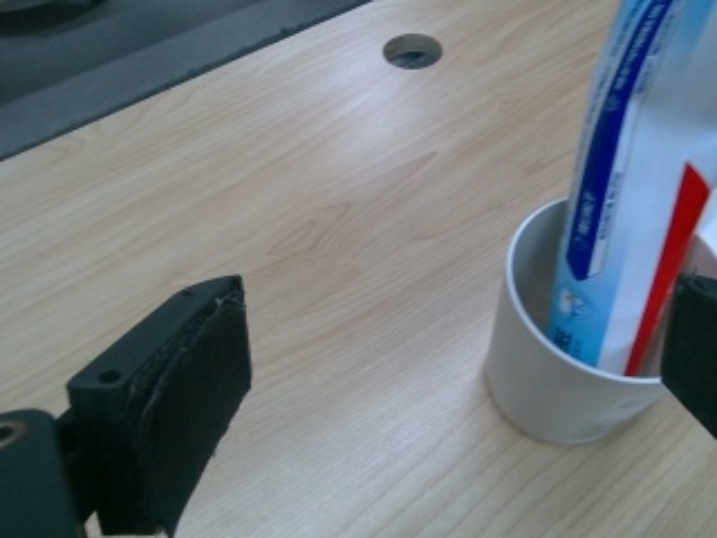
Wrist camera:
How far away does the mug at (556, 382) sit from the point where this was shot? In mm, please. Number only.
162
Tell me the distance from the viewpoint to the spot at (319, 50). In mm, please. Number only.
410
What is the distance between the camera and the spot at (108, 30)? In mm, please. Number only.
1576
Depth to the spot at (590, 339), please. In mm, please. Number only.
173
In this picture, how far from the camera is the spot at (377, 214)? In mm, please. Number only.
308
Which one is less deep in the scene, the spot at (375, 207) or the spot at (160, 79)?
spot at (375, 207)
What's the camera's distance to the spot at (97, 453)? In mm, please. Number only.
64
